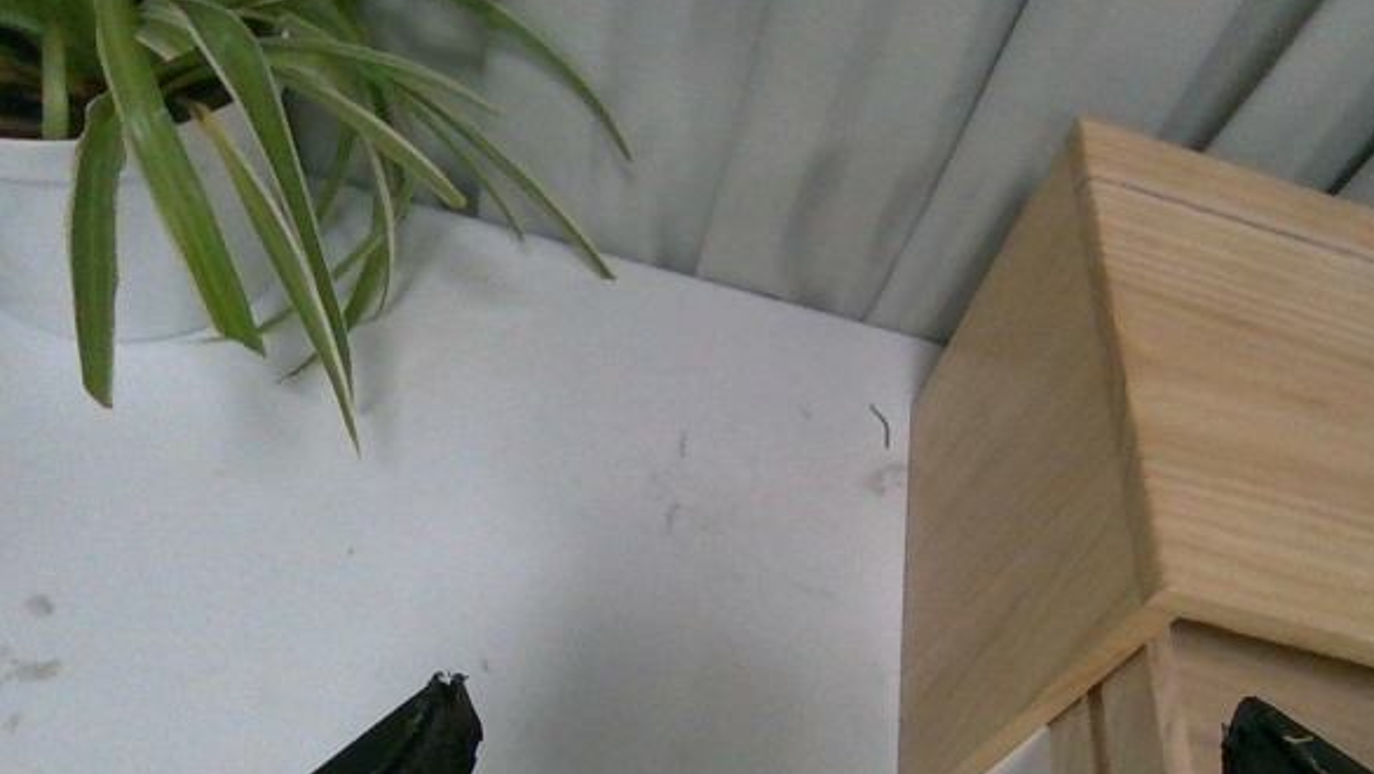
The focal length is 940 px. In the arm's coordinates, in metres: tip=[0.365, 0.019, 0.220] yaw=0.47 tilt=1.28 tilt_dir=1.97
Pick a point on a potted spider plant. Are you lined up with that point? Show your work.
Potted spider plant: pixel (158, 34)
Going straight down, the gripper lands: below the picture
Error right in the picture ~ -0.216 m
Error up in the picture ~ 0.314 m
Picture right, in the arm's axes = (cos(yaw), sin(yaw)) = (cos(0.47), sin(0.47)) = (0.892, 0.453)
Picture up, in the arm's axes = (-sin(yaw), cos(yaw)) = (-0.453, 0.892)
Move = error right * picture right + error up * picture up = -0.216 * (0.892, 0.453) + 0.314 * (-0.453, 0.892) = (-0.335, 0.182) m
New position = tip + move = (0.365, 0.019) + (-0.335, 0.182) = (0.030, 0.201) m
Distance to move = sqrt((-0.335)**2 + 0.182**2) = 0.381 m
Lined up (within 0.02 m)? 0.381 >= 0.02, so no
